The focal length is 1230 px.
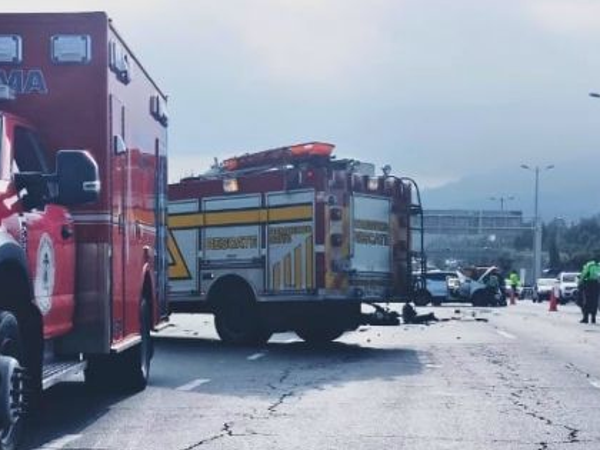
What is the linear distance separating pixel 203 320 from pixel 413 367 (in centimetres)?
1609

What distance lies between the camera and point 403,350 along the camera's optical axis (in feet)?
63.2

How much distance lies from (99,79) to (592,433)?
475 centimetres

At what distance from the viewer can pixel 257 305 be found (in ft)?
63.8

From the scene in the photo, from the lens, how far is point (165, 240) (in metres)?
14.1

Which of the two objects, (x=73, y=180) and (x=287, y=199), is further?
(x=287, y=199)

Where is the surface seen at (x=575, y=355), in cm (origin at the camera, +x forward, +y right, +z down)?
(1793, 407, 193)

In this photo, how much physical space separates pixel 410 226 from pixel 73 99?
11488 mm

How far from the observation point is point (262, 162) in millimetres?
20297

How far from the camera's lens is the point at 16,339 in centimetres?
776

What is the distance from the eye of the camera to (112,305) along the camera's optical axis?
33.2ft

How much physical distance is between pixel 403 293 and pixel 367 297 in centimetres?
144

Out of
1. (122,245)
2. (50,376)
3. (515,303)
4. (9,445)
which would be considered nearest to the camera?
(9,445)

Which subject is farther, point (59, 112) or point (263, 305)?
point (263, 305)

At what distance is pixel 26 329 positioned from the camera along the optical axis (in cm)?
824

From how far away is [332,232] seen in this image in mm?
18690

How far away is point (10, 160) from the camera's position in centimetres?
858

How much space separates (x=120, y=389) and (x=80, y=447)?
3469 mm

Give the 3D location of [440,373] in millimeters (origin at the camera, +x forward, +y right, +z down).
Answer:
(14833, 1708, 1808)

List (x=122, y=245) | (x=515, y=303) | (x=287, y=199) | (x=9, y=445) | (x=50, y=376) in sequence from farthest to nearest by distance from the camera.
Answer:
1. (x=515, y=303)
2. (x=287, y=199)
3. (x=122, y=245)
4. (x=50, y=376)
5. (x=9, y=445)

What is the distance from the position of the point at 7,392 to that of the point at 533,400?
5761 mm

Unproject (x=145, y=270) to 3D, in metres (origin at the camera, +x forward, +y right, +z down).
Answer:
(12.47, -1.54, 0.46)

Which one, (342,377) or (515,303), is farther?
(515,303)
